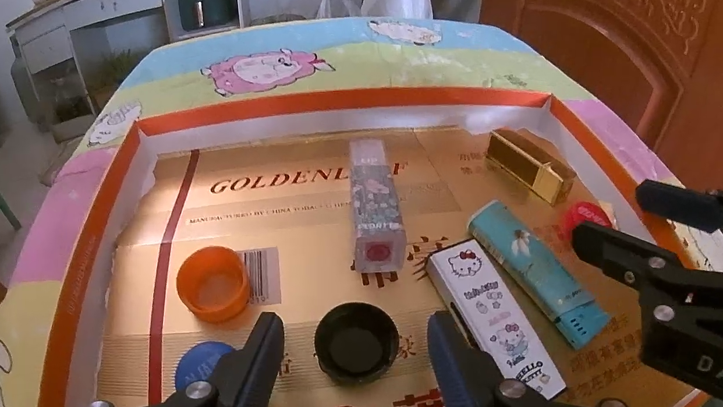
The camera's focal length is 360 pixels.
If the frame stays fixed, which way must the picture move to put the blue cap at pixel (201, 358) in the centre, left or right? right
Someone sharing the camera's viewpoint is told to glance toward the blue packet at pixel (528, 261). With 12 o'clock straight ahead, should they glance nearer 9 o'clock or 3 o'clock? 3 o'clock
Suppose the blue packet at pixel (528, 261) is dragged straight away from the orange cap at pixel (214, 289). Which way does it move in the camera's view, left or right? right
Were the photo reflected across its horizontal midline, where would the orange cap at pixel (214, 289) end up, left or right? left
